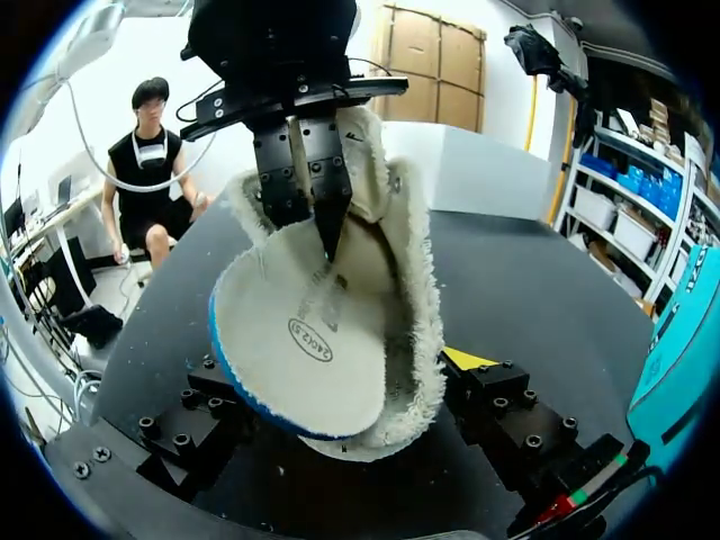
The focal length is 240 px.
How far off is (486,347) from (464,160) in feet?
0.999

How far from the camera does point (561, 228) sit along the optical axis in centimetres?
168.3

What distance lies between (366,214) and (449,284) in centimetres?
11.4

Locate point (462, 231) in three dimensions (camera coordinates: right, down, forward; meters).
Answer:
(0.144, -0.051, 0.313)

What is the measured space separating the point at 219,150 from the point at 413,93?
1.293 metres

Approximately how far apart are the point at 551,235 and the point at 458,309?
36.9 centimetres

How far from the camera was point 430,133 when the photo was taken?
0.341 metres

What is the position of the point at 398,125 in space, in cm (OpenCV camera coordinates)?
(8.5, -31.6, 46.2)

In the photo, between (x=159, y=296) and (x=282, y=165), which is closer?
(x=282, y=165)

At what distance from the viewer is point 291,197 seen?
4.72 inches

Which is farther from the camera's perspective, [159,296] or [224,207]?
[224,207]

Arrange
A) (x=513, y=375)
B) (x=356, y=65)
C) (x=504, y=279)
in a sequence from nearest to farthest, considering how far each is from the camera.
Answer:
(x=513, y=375) → (x=504, y=279) → (x=356, y=65)

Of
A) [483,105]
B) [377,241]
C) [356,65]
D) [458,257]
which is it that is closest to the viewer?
[377,241]

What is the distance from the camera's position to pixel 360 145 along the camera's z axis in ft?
0.411

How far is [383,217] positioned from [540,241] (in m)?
0.354

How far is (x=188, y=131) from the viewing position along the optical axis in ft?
0.312

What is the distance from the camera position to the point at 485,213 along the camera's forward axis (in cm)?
39.5

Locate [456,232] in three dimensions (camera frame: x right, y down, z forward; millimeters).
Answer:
(130, -47, 306)

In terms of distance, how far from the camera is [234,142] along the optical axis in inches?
48.98

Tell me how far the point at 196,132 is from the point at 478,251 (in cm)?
29.6

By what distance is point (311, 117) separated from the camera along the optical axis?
0.361 ft

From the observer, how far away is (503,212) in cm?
40.1

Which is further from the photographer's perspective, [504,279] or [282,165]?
[504,279]
